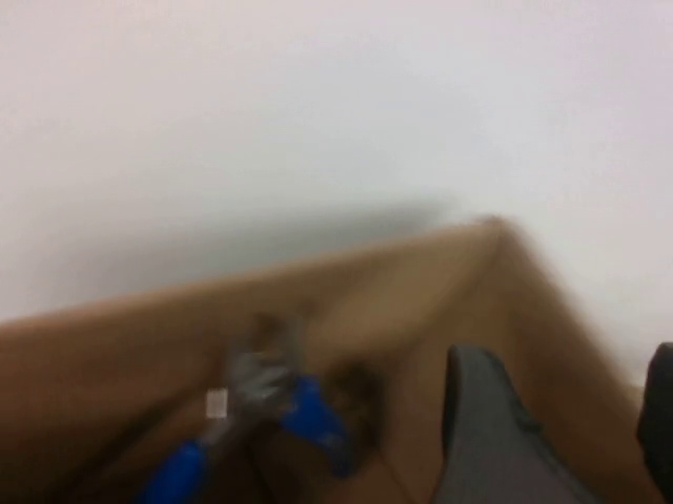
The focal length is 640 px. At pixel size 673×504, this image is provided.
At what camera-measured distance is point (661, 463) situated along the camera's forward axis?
0.110 meters

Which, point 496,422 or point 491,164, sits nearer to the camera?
point 496,422

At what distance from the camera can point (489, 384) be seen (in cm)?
9.3

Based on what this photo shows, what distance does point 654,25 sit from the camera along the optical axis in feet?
1.101

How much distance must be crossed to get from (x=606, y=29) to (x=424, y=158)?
0.131 metres

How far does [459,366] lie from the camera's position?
106 millimetres

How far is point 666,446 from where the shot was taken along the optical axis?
0.109m

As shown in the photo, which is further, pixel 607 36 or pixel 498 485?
pixel 607 36

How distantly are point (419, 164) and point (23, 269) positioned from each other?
0.525ft

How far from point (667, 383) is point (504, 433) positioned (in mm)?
47

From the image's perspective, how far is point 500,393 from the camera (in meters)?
0.091

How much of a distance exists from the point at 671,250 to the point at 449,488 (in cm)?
28.8

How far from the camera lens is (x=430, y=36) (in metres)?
0.292

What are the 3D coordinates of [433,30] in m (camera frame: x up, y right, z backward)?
(0.108, 0.046, -0.294)

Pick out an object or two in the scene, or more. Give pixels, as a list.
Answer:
- blue-handled pliers (252, 421)
- box (420, 284)

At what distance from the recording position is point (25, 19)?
24.2 cm

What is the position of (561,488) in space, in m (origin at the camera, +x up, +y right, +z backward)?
(-0.023, 0.023, -0.065)

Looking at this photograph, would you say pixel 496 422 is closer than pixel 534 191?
Yes
